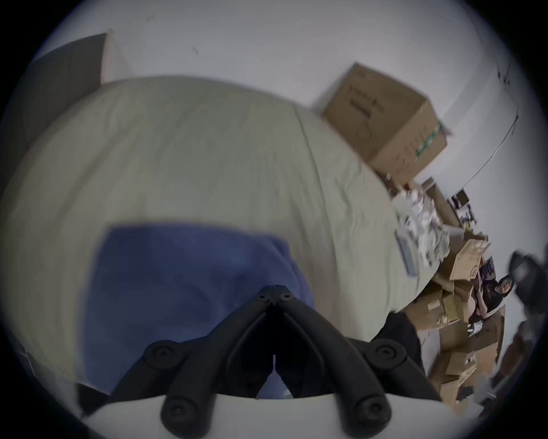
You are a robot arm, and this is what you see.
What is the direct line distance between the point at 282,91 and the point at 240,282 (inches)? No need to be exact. 42 inches
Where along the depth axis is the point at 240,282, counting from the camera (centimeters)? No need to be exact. 18 centimeters
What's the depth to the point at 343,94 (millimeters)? 783 millimeters
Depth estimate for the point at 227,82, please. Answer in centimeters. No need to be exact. 68 centimeters
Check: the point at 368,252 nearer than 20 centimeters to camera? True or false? false
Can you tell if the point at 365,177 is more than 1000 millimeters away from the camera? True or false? false
